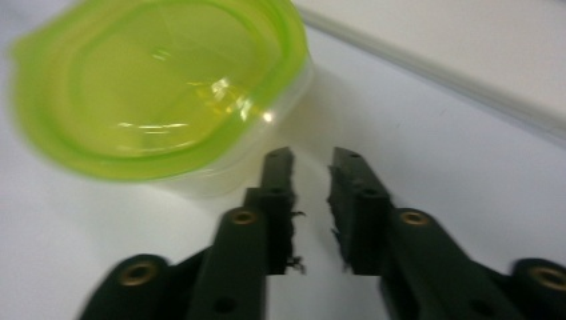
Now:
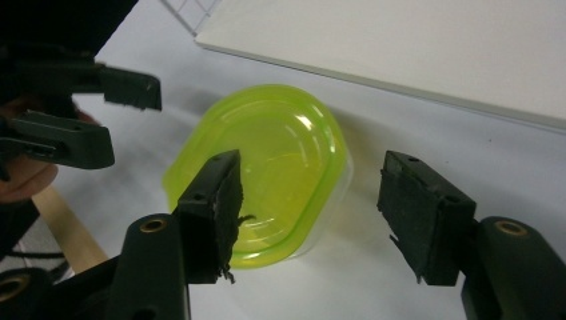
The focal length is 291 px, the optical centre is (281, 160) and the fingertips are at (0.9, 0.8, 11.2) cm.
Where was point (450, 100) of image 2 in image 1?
[413, 64]
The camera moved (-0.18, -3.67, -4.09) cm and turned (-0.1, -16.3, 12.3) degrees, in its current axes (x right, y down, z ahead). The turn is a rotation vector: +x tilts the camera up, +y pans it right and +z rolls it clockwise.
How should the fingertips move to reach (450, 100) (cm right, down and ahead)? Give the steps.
Same point in image 1: (413, 64)
Lens distortion: small
Without the rotation = (413, 64) rotated by (0.1, 16.3, -12.3) degrees = (500, 5)
Parallax in y = 5 − 100 = -95 px
Pixels from centre = 5 − 160 = -155 px
Depth = (focal length × move down − pixels from centre × move ahead) / parallax = (291 × (-3.67) − (-155) × (-4.09)) / (-95) = (-1067.97 − 633.95) / (-95) = -1701.92 / (-95) = 17.9 cm
Right of the camera = (x − centre x) × depth / focal length = (450 − 281) × 17.9 / 291 = 10.4 cm
Down from the camera = (y − centre y) × depth / focal length = (100 − 160) × 17.9 / 291 = -3.7 cm
Offset = (right, down, depth) − fingertips = (10.4, -3.7, 17.9) − (0.9, 0.8, 11.2) = (9.5, -4.5, 6.7) cm
Would the fingertips close on that exact spot? no
